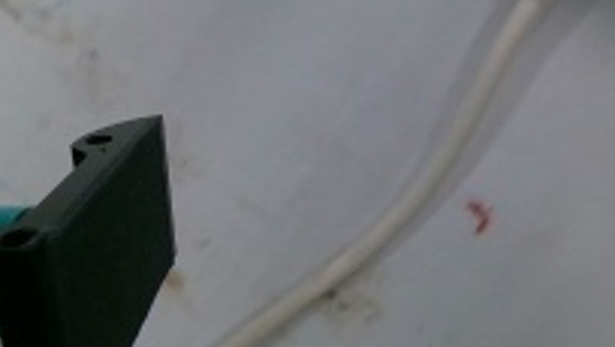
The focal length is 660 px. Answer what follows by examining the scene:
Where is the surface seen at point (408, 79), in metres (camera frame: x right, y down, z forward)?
(0.033, -0.030, 0.208)

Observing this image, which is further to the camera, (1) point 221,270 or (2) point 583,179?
(1) point 221,270

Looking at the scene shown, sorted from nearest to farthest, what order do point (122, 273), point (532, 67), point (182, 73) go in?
point (122, 273) → point (532, 67) → point (182, 73)

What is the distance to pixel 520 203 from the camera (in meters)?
0.210

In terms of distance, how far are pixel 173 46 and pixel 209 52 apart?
1.3 centimetres

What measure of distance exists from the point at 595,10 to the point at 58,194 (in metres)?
0.169

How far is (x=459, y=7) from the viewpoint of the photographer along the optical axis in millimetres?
200

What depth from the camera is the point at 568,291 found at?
0.213 meters

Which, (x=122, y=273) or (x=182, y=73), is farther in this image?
(x=182, y=73)

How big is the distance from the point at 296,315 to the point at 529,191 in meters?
0.090

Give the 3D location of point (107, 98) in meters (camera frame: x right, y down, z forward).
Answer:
(-0.068, -0.026, 0.228)

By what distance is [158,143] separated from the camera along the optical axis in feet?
0.372

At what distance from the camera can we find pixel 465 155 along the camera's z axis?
209 millimetres

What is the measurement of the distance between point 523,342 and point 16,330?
7.25 inches

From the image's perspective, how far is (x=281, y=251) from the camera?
0.228 m

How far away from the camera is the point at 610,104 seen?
0.651ft

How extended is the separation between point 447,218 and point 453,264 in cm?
1.6

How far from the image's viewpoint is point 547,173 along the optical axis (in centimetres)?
20.6

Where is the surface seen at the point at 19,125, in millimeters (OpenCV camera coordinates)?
(-101, -17, 235)

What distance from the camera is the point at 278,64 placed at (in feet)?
0.703

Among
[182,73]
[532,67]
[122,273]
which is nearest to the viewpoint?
[122,273]

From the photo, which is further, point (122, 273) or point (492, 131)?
point (492, 131)

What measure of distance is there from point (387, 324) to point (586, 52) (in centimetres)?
11.1
